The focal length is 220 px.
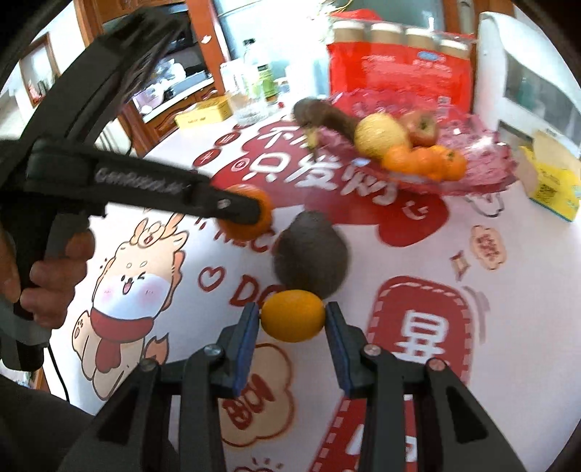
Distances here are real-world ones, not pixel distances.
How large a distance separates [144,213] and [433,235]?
1.315ft

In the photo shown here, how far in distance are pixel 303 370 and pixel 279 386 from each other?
0.070 feet

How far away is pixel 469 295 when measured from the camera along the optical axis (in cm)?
14.4

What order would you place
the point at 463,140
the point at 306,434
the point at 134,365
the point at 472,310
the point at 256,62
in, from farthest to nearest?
the point at 256,62 > the point at 463,140 > the point at 134,365 > the point at 472,310 > the point at 306,434

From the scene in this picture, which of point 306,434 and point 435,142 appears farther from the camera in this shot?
point 435,142

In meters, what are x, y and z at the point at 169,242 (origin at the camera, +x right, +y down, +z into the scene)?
(-0.153, -0.010, 0.248)

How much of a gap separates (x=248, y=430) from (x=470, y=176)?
1.106 feet

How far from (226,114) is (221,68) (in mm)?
197

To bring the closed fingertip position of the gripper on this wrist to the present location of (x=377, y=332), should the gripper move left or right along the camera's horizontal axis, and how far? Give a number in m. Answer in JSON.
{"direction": "right", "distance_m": 0.063}

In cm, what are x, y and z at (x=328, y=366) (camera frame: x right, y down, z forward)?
(2.6, 8.3, 14.2)

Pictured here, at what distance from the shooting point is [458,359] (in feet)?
0.389

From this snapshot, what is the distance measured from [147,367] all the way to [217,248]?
6.76 inches

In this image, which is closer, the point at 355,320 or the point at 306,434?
the point at 306,434

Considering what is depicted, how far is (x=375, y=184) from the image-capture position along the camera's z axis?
0.784 ft

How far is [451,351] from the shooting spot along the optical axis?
0.124m

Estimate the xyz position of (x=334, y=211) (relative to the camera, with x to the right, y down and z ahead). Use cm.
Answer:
(4.5, -4.0, 22.5)

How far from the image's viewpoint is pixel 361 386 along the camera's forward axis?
0.207 feet

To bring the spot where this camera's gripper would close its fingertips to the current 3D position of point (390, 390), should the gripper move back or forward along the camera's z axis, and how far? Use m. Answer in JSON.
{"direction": "back", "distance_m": 0.074}

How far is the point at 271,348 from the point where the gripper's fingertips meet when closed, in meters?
0.050

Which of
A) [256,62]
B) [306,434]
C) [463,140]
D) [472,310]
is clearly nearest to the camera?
[306,434]

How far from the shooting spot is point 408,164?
0.171 metres

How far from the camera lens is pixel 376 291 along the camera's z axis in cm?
16.8

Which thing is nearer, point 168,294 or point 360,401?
point 360,401

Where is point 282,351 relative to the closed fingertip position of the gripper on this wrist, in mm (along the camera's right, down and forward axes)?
(-8, 40, 26)

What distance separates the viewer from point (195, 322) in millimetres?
180

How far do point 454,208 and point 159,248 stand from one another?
35.7 centimetres

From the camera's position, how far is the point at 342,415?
0.119 m
